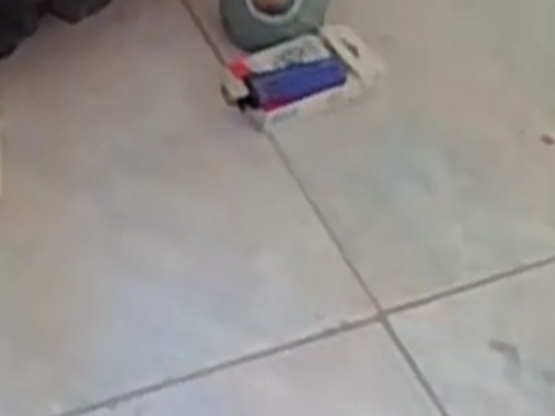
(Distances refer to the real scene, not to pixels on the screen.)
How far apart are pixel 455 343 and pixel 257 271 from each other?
12.2cm

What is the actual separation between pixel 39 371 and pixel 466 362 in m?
0.239

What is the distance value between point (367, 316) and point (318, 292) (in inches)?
1.25

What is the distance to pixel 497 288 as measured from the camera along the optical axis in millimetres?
795

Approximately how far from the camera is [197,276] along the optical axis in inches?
30.66

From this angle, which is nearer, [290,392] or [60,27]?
[290,392]

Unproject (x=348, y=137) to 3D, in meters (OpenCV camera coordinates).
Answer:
(0.047, -0.047, 0.894)

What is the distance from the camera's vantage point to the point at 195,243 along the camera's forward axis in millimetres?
787

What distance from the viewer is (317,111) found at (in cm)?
88.1

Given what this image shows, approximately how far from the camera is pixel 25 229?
31.83 inches

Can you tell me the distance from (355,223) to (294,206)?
38 mm

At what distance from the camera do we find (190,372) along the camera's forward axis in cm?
75.5

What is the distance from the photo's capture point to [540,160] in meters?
0.865

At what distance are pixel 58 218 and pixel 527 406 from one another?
298 mm

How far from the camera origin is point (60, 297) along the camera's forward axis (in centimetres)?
79.6

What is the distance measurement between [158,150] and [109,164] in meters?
0.032

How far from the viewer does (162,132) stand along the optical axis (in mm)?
865

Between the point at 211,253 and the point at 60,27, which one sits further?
the point at 60,27

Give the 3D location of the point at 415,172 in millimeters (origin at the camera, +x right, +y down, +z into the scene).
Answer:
(90, -23, 881)

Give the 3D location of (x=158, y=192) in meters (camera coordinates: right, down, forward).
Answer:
(-0.072, -0.010, 0.811)
